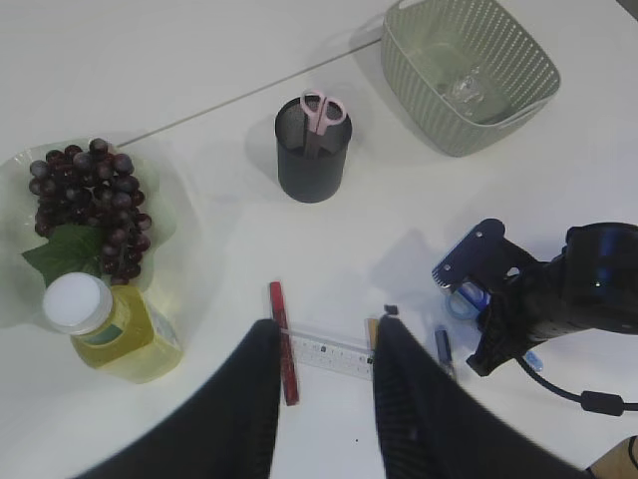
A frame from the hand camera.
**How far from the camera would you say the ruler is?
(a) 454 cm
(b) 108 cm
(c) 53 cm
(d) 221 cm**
(c)

